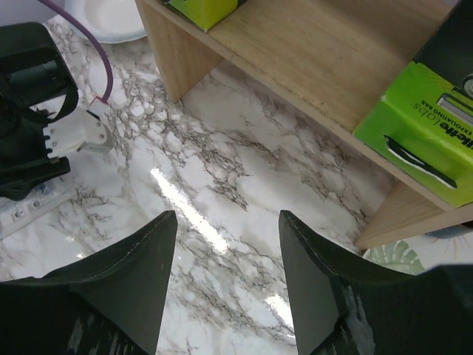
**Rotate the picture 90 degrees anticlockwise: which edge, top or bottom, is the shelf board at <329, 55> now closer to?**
top

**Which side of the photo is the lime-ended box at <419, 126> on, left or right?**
right

